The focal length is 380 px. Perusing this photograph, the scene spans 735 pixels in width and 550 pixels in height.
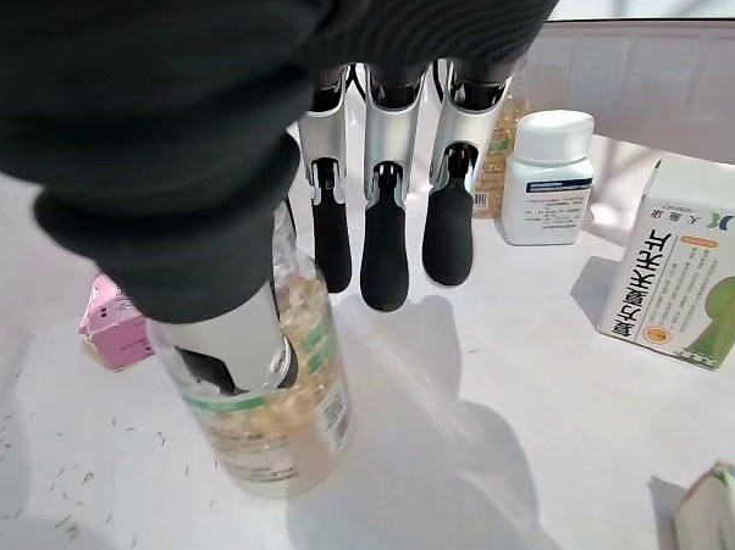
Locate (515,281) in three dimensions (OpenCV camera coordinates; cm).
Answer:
(8.1, 0.4, 20.6)

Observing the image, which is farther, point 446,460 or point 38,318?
point 38,318

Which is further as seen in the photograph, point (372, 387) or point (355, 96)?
point (355, 96)

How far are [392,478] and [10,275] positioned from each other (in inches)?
9.40

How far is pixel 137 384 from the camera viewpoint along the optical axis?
0.189 meters

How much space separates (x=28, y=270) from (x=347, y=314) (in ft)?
0.610

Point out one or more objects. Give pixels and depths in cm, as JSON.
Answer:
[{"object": "white bottle", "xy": [550, 179], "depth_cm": 20.5}, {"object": "green-printed carton", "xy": [685, 282], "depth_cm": 13.7}]

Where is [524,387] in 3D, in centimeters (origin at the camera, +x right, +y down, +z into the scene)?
(6.5, 4.7, 15.6)

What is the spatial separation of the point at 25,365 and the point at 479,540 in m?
0.259

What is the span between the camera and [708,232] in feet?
0.415

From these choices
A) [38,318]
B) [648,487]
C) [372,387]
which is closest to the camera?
[648,487]

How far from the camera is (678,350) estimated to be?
151 mm

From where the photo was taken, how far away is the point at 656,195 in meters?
0.132

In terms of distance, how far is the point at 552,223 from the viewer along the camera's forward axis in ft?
0.710

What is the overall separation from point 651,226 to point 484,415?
94 millimetres

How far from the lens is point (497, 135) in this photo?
0.232 meters

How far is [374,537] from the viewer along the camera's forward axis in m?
0.123

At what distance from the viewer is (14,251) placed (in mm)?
205
